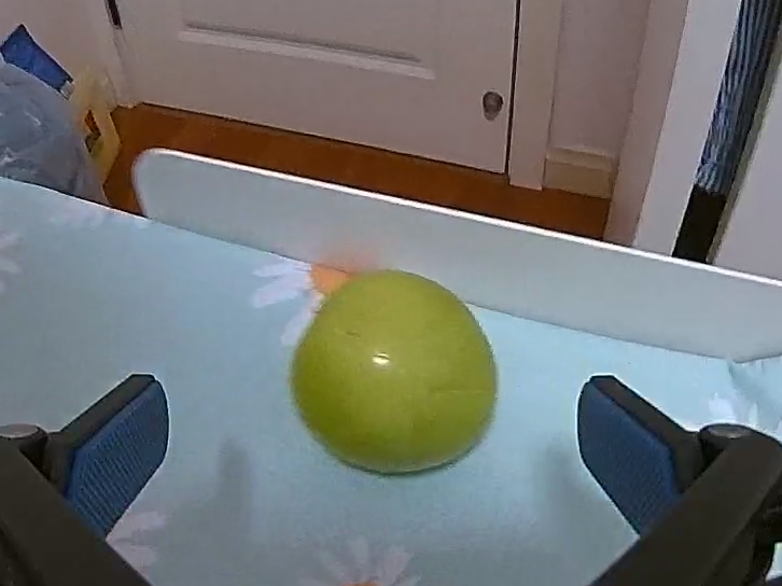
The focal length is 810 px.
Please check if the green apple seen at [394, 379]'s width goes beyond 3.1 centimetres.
yes

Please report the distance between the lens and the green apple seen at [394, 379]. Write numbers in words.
twenty centimetres

